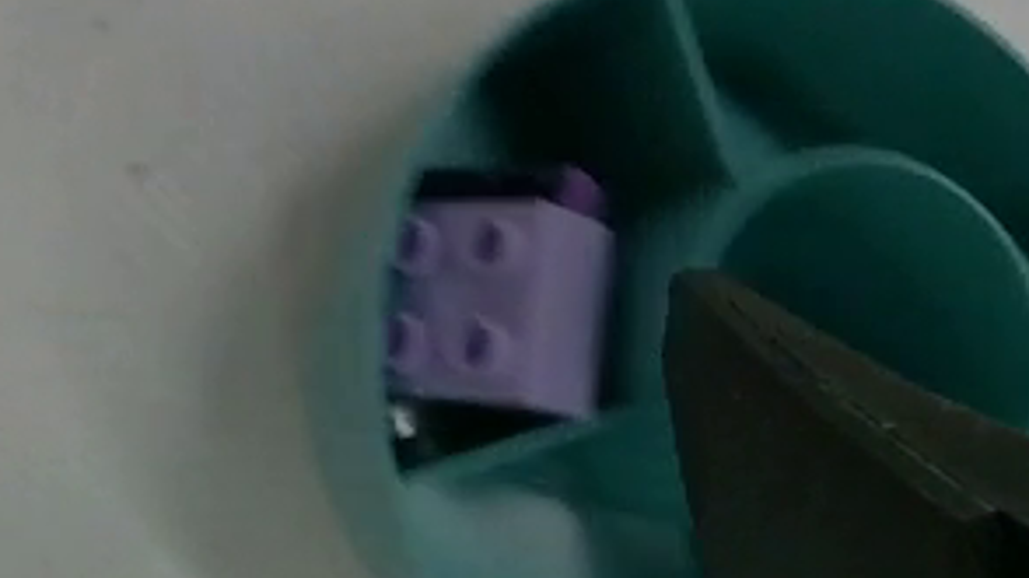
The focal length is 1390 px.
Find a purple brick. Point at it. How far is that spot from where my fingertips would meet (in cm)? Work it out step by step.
Where the fingertips would meet: at (270, 308), depth ≈ 14.9 cm
Purple brick: at (502, 278), depth ≈ 22.0 cm
Forward = object depth - fingertip depth = 22.0 - 14.9 = 7.1 cm
Right of the fingertips ≈ 3.4 cm
Down from the fingertips ≈ 0.5 cm
Distance = √(forward² + right² + down²) = √(7.1² + 3.4² + 0.5²) = 7.9 cm
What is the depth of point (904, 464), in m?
0.091
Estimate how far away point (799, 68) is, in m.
0.292
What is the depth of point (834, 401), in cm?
10.3
